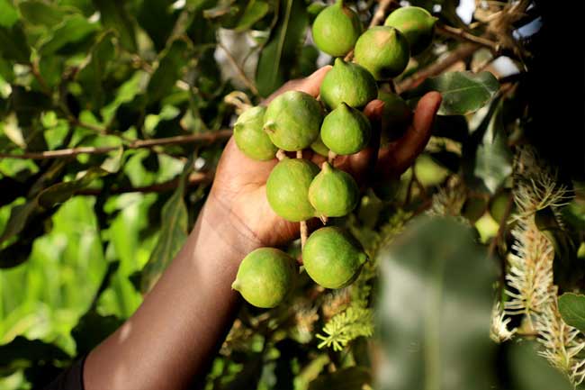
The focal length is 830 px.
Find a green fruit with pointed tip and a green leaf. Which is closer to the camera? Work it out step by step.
Green fruit with pointed tip: pixel (265, 276), depth ≈ 45.8 cm
Green leaf: pixel (168, 234), depth ≈ 62.8 cm
Depths: 45.8 < 62.8
Closer: green fruit with pointed tip
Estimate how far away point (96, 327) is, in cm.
72.9
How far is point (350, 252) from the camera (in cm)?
45.6
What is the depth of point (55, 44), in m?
0.679
